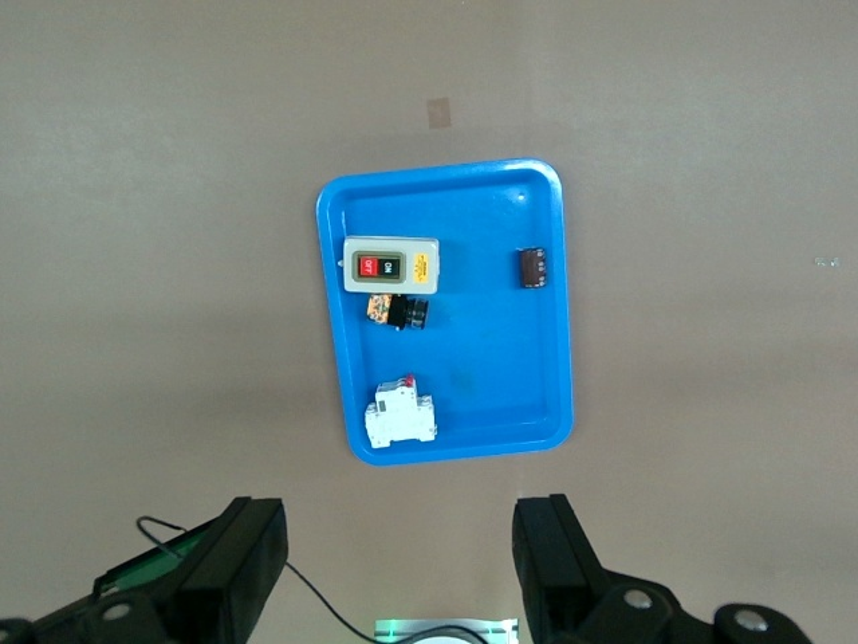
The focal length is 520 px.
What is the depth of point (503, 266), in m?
0.59
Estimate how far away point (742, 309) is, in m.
0.60
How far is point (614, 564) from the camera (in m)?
0.68
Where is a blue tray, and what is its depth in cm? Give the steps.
Pixel: (489, 356)
Edge pixels: (435, 168), (464, 456)
Apparent span = sqrt((464 - 435)^2 + (456 - 168)^2) = 289 px
True span: about 32.6 cm
Depth = focal length * true span / apparent span = 520 * 32.6 / 289 = 58.7 cm
